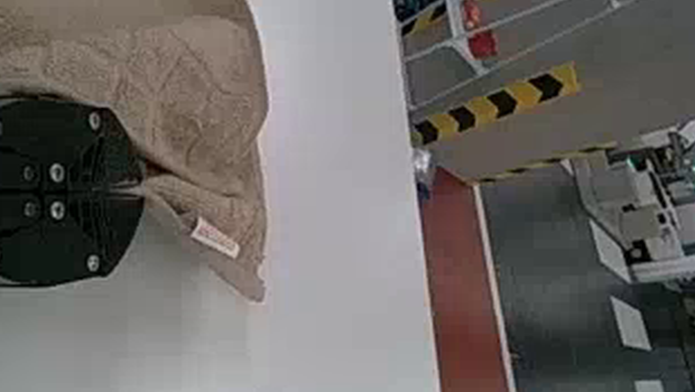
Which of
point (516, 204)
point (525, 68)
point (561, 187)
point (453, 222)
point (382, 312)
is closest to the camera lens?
point (382, 312)

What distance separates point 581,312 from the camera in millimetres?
4581

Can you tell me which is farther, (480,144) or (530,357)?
(530,357)

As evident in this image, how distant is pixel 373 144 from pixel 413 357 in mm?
199

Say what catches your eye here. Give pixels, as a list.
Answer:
- pale label [216,236]

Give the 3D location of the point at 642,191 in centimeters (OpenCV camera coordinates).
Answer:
(423.6, -6.9, 737.6)

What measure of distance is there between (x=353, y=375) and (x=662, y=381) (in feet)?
27.250

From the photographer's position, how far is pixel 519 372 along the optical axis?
2.981 m

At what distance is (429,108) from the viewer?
2.406 m

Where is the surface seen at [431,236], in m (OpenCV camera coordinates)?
(0.419, 0.203, 2.516)

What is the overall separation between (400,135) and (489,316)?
254.3cm

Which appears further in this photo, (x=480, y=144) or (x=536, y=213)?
(x=536, y=213)

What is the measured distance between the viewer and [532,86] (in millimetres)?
2142

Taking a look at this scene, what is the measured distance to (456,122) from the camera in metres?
2.346

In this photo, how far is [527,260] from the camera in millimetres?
3744

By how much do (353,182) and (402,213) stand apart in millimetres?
77

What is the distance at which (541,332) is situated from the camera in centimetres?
351.8

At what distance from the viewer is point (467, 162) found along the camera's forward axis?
2710mm
